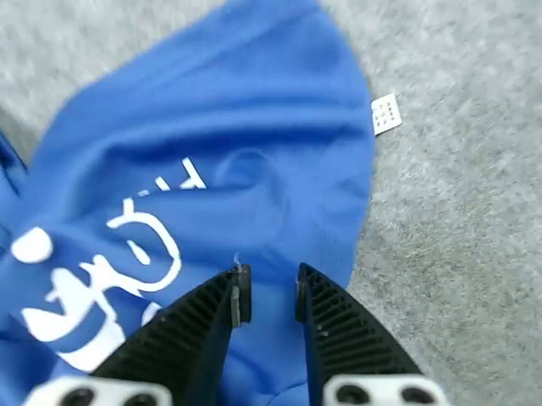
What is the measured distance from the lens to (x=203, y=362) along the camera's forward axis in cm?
8.8

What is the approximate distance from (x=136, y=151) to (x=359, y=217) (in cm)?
9.2

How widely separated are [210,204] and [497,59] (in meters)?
0.13

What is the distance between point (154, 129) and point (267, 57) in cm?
5.1

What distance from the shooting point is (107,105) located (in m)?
0.15

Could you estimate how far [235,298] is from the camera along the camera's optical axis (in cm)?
12.0

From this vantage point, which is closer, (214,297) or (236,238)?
(214,297)

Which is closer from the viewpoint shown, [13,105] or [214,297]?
[214,297]

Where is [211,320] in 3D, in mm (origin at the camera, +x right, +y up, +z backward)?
(-13, -32, -100)

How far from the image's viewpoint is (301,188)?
16.2 cm

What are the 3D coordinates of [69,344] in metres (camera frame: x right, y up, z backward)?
(-0.064, -0.049, -0.130)

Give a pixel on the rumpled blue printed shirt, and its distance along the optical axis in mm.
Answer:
[212,152], 150 mm

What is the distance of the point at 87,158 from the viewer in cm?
13.0

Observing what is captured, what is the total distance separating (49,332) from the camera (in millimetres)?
126

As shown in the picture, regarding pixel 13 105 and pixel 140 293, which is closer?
pixel 140 293

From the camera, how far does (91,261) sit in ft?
0.42

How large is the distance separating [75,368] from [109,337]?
0.57 inches

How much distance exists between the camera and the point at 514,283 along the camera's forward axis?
0.576 ft
